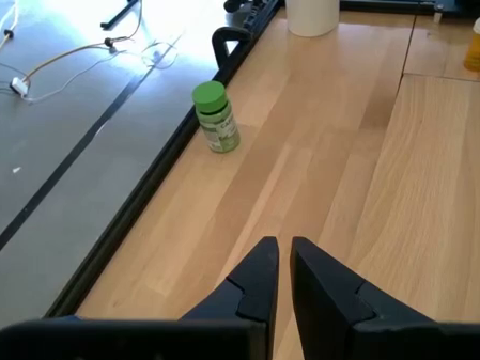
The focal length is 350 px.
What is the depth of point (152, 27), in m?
2.501
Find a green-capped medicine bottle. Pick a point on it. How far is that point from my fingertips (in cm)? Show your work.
Where the fingertips would meet: at (285, 256), depth ≈ 11.0 cm
Green-capped medicine bottle: at (213, 106), depth ≈ 45.0 cm
Forward = object depth - fingertip depth = 45.0 - 11.0 = 34.0 cm
Right of the fingertips ≈ -6.3 cm
Down from the fingertips ≈ -13.5 cm
Total distance = sqrt(forward^2 + right^2 + down^2) = sqrt(34.0^2 + (-6.3)^2 + (-13.5)^2) = 37.1 cm
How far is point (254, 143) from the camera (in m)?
0.518
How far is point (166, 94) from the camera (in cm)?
200.2
